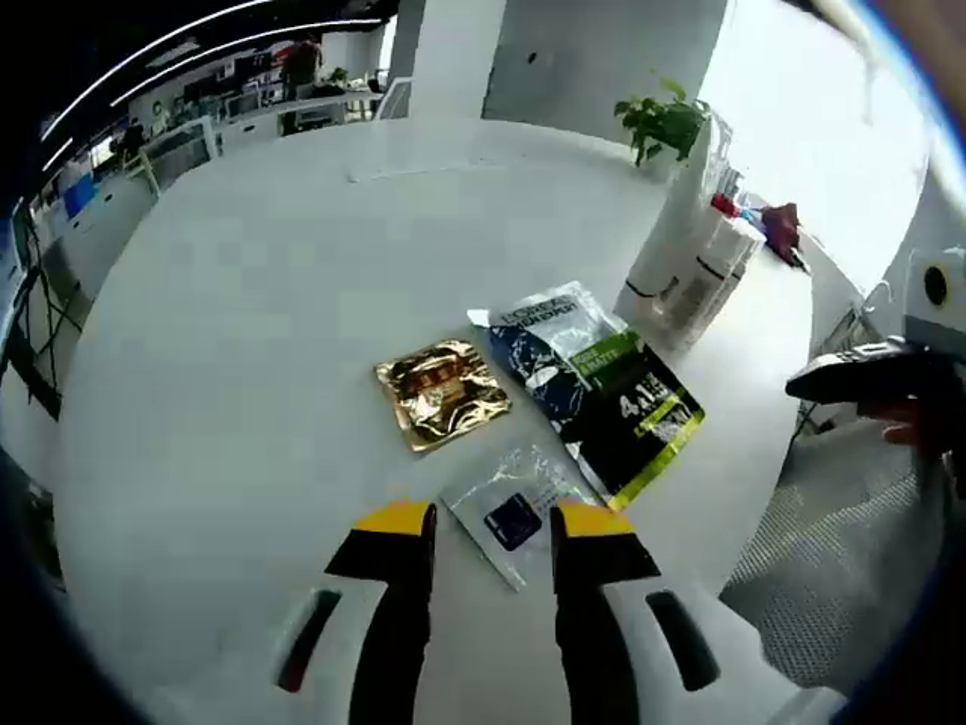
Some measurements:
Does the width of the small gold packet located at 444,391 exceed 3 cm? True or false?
true

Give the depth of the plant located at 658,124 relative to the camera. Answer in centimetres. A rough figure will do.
Estimated at 63 cm.

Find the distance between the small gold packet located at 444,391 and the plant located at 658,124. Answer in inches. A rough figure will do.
Looks like 38 in.

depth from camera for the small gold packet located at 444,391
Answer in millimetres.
182 mm.

